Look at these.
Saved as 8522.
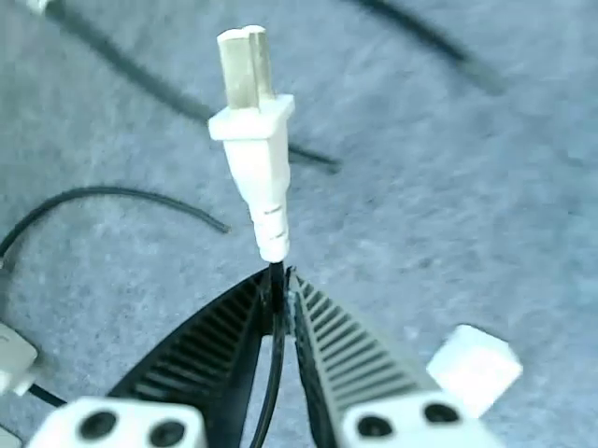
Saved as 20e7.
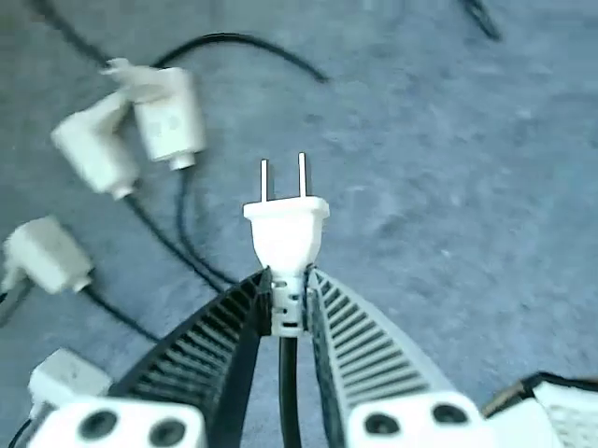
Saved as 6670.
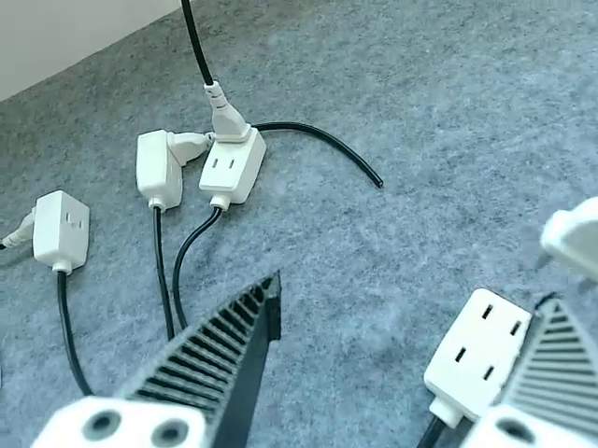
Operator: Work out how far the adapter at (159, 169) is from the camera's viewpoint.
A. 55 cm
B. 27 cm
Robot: B.
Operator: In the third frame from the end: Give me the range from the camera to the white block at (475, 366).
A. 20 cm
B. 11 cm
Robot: A.
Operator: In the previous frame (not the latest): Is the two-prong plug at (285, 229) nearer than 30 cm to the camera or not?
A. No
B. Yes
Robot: B.
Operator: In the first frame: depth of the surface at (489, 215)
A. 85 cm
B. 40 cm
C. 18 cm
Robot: C.
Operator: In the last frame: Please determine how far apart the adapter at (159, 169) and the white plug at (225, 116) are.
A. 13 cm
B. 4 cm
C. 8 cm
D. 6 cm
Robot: D.
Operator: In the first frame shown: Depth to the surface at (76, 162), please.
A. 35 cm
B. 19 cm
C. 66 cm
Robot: B.
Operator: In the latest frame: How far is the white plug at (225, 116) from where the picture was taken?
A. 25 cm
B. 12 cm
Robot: A.
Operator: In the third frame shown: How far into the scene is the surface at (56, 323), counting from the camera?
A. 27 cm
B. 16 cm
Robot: A.
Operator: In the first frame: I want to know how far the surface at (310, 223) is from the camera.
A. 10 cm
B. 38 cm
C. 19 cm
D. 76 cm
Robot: C.
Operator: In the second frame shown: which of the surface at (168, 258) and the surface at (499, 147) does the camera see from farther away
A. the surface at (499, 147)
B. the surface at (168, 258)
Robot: B.
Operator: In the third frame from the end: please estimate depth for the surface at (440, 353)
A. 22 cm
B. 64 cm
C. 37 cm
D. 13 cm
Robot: A.
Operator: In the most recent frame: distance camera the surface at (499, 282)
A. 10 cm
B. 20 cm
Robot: B.
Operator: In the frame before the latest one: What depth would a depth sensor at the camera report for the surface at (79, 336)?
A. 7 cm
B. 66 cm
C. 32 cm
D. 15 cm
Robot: C.
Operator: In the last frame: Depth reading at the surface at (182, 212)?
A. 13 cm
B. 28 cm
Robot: B.
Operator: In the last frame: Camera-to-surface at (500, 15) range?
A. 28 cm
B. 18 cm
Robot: A.
